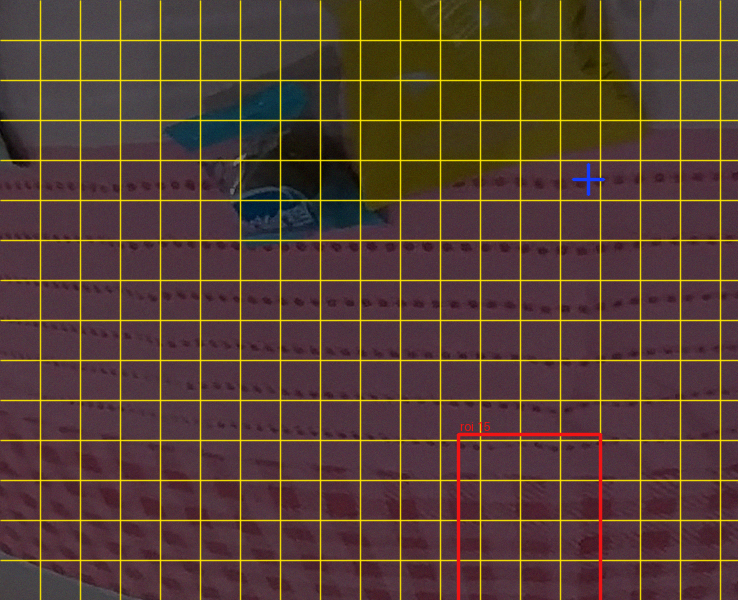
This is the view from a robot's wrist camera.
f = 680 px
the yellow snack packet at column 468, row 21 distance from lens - 12.6 centimetres
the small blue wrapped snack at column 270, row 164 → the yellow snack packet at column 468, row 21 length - 6.2 centimetres
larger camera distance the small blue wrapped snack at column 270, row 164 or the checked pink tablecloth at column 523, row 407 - The checked pink tablecloth
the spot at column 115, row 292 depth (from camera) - 23.4 centimetres
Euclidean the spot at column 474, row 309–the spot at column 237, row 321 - 8.0 centimetres
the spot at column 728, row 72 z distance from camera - 14.4 centimetres
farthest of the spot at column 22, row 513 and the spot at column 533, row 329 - The spot at column 22, row 513
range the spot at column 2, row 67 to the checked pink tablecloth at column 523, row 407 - 20.6 centimetres
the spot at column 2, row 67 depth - 19.3 centimetres
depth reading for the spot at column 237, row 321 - 22.6 centimetres
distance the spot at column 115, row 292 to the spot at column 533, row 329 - 14.5 centimetres
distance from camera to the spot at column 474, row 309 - 20.2 centimetres
